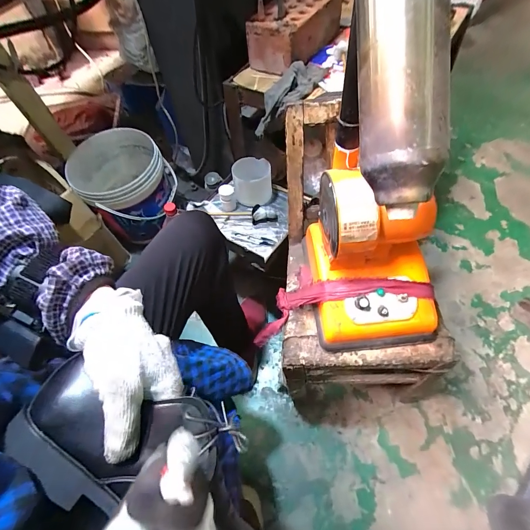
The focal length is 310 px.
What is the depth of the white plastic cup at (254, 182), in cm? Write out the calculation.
Endpoints: (251, 157), (251, 207)
True size ~ 11.6 cm
Apparent size = 207 - 157 = 50 px
Distance from the camera = focal length * true size / apparent size = 310 * 11.6 / 50 = 71.9 cm
